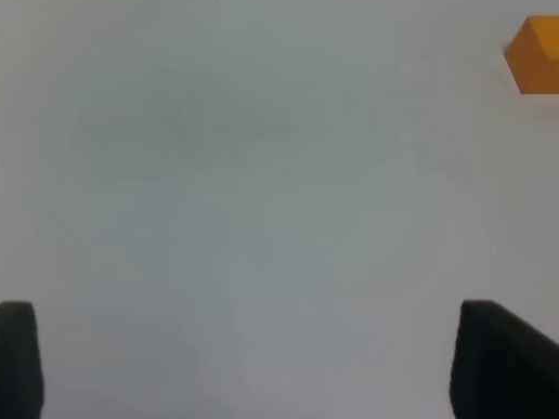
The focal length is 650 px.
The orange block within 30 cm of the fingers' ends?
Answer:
No.
